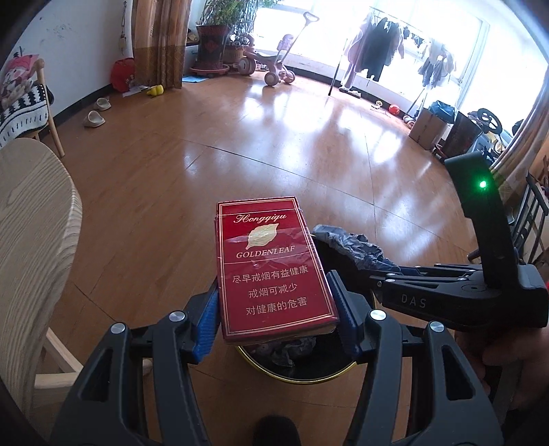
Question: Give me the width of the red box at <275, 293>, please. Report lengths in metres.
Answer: 0.054

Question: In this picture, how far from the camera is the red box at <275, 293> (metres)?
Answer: 0.097

